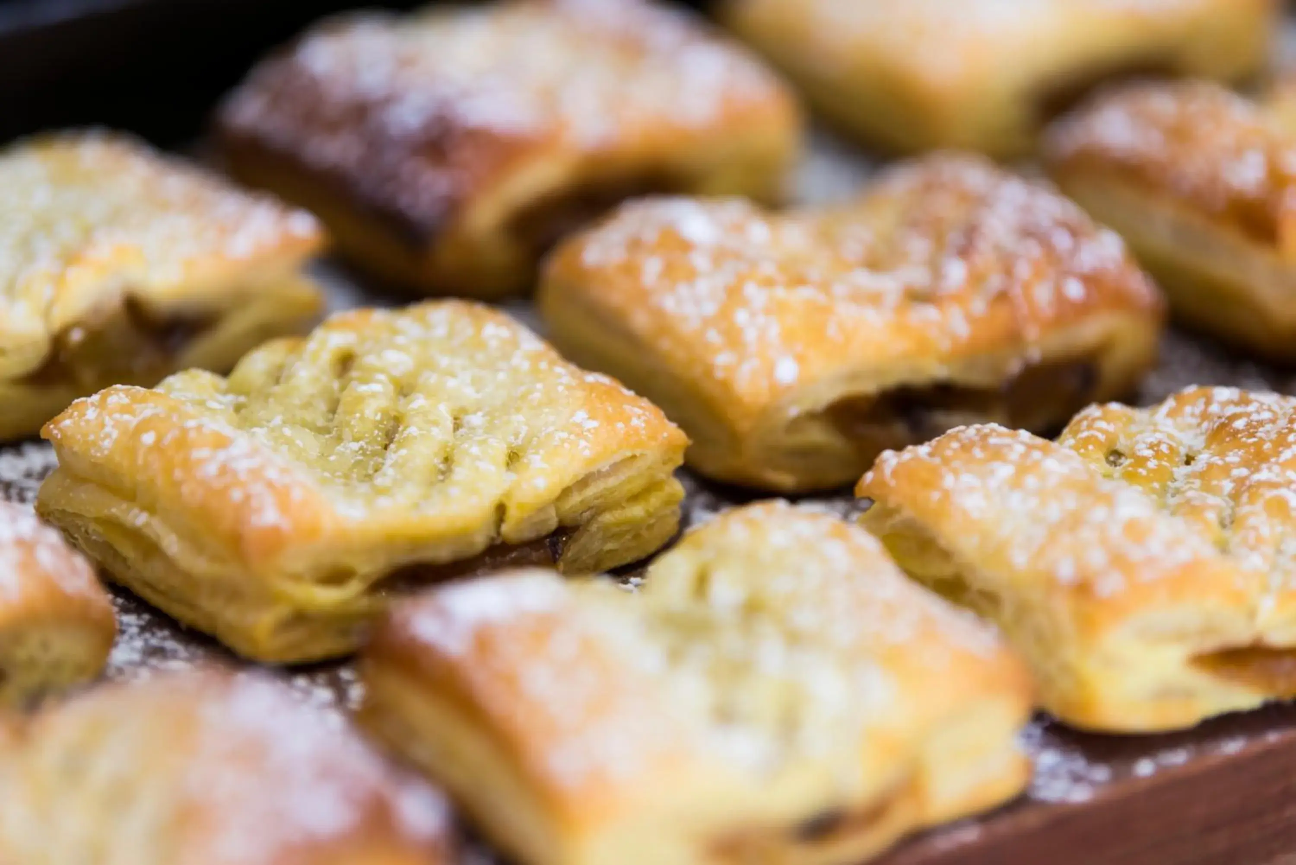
For this image, determine the depth of the puff pastry square at (359, 472). In centimetres, please.
about 28.3 cm
Would you say the spot at pixel (743, 677) or the spot at pixel (855, 90) is farther from the camera?
the spot at pixel (855, 90)
How far does the spot at pixel (855, 90) sit from the puff pastry square at (359, 472) in centimetres?
about 16.1 cm
What distance separates the spot at pixel (1046, 646) from the camera in centimetres?
about 26.9 cm
